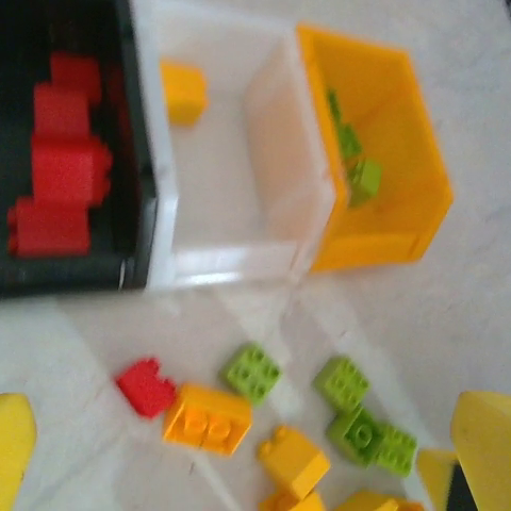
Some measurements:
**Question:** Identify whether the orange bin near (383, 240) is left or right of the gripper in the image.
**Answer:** Easy: right.

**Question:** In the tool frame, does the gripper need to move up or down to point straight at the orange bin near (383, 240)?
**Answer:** It's down in the gripper's frame.

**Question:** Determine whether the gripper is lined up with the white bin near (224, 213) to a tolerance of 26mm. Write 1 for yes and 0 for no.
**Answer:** 0

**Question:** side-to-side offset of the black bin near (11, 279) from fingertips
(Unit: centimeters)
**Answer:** Looks like 12.2cm to the left.

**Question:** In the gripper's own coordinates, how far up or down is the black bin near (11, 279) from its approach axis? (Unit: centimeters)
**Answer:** Go 3.5cm down.

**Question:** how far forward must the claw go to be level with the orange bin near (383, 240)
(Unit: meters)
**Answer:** Approximately 0.237m.

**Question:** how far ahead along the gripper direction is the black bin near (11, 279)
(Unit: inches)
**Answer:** About 4.9in, forward only.

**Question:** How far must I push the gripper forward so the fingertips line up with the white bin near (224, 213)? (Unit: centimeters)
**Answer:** About 24.3cm.

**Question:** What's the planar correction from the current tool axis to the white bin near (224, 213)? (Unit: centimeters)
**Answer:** Go 1.2cm to the left and 4.1cm down.

